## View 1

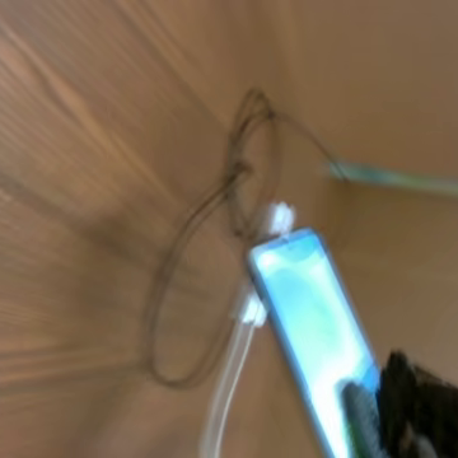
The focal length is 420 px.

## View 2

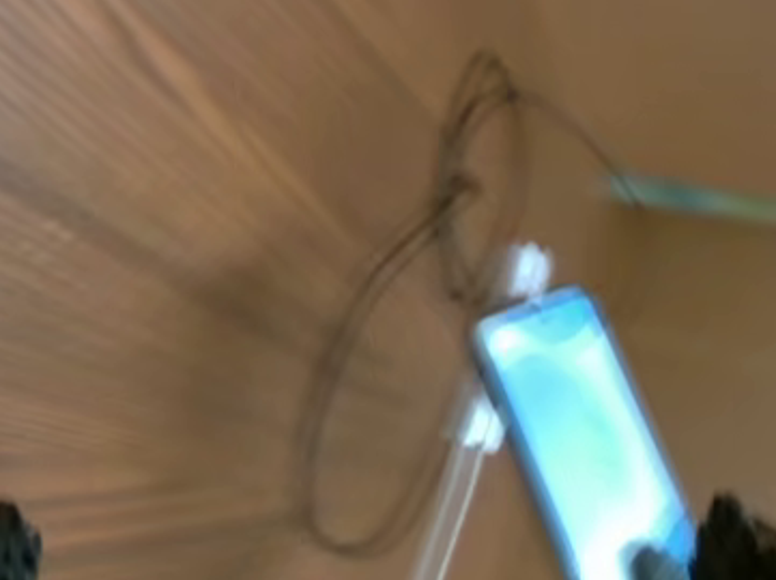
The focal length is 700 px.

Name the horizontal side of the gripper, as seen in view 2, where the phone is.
right

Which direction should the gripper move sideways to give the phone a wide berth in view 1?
left

